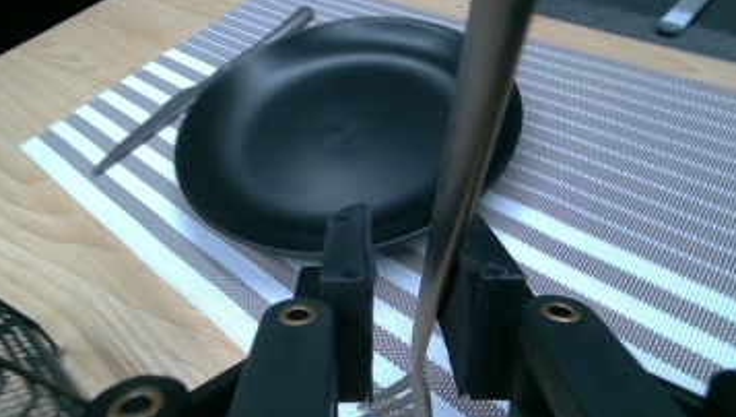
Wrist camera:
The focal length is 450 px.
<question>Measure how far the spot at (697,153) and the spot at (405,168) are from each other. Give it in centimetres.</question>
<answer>I get 16.5 cm.</answer>
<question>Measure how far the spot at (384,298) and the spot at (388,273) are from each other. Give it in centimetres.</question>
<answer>I get 1.4 cm.</answer>
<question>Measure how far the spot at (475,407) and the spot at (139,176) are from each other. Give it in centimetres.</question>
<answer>I get 25.3 cm.</answer>
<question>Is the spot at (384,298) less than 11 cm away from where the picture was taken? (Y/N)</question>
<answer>N</answer>
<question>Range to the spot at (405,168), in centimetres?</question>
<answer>Close to 26.4 cm.</answer>
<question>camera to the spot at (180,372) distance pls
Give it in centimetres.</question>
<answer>It's 21.3 cm away.</answer>
